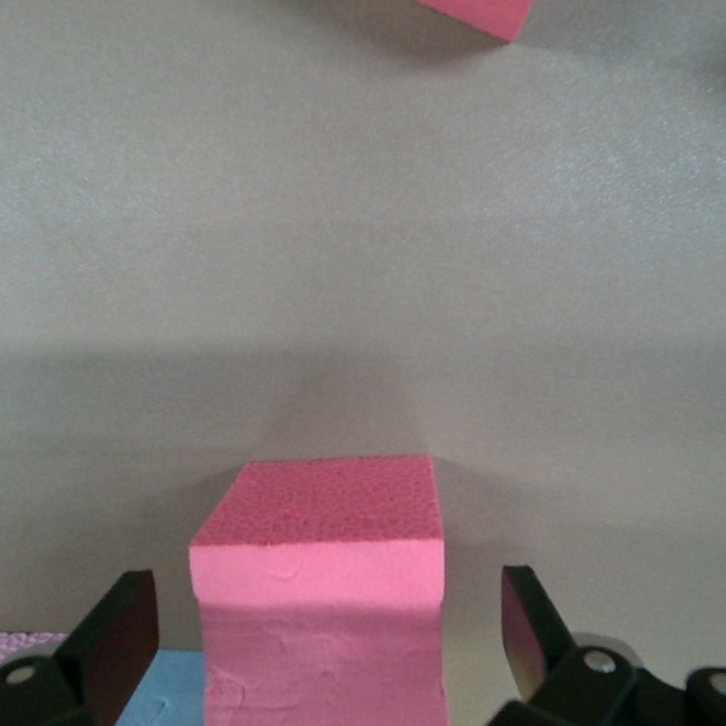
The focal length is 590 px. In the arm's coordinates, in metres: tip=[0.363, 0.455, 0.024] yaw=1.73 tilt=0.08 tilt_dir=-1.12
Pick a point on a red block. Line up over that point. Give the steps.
Red block: at (324, 584)
Spot straight below the gripper: (329, 578)
Offset right in the image ≈ 0.004 m
Offset up in the image ≈ 0.017 m
Image right, in the arm's axes = (cos(yaw), sin(yaw)) = (cos(1.73), sin(1.73)) = (-0.159, 0.987)
Image up, in the arm's axes = (-sin(yaw), cos(yaw)) = (-0.987, -0.159)
Move = offset right · image right + offset up · image up = 0.004 · (-0.159, 0.987) + 0.017 · (-0.987, -0.159) = (-0.017, 0.001) m
New position = tip + move = (0.363, 0.455) + (-0.017, 0.001) = (0.346, 0.456) m
Length of the move = √((-0.017)² + 0.001²) = 0.017 m
Lined up to begin with (within 0.02 m)? 0.017 < 0.02, so yes
